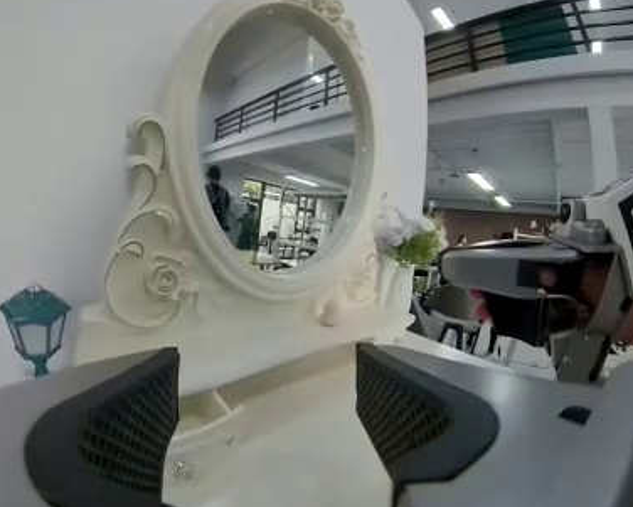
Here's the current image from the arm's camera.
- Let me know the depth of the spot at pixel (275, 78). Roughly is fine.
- 19 in
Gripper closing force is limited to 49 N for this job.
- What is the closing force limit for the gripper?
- The closing force limit is 49 N.
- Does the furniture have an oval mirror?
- Yes, it does.
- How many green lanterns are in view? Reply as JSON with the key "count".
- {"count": 1}
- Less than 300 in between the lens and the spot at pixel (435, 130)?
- yes
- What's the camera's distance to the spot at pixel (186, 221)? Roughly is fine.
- 13 in
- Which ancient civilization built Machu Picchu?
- Machu Picchu was built by the Inca.
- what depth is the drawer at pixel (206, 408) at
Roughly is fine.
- 11 in
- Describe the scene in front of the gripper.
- The gripper faces a cream-colored vanity table with ornate carvings, placed against a white wall. Flowers and a green lantern are nearby, and a small drawer below is pulled open. Another gripper-like device is at the right, with a large room and an upper-level railing behind it.
